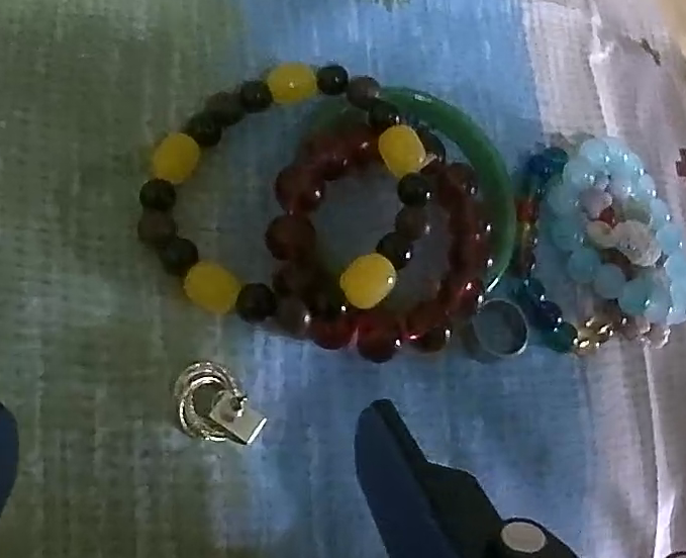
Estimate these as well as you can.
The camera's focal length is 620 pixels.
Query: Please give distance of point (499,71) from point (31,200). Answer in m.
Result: 0.165 meters or so.
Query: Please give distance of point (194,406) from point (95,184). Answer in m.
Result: 0.064 meters or so.
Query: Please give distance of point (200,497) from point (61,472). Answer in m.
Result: 0.034 meters or so.
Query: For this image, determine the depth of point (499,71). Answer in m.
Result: The depth is 0.214 meters.
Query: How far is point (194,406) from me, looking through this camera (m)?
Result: Its depth is about 0.146 meters.
